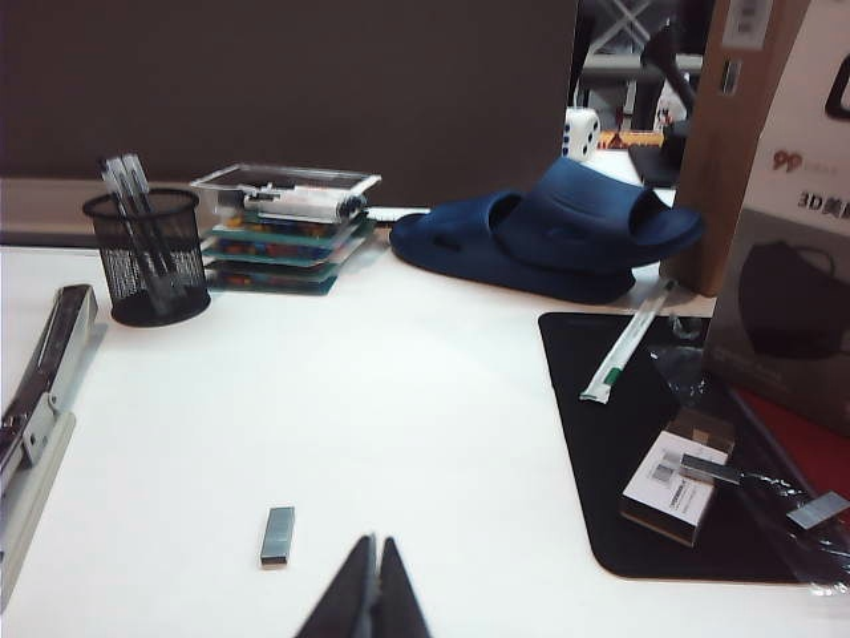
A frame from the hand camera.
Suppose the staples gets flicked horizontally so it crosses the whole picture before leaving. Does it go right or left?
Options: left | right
right
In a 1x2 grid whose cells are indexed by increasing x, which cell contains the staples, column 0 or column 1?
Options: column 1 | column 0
column 0
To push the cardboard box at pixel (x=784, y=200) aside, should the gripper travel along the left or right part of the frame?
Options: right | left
right
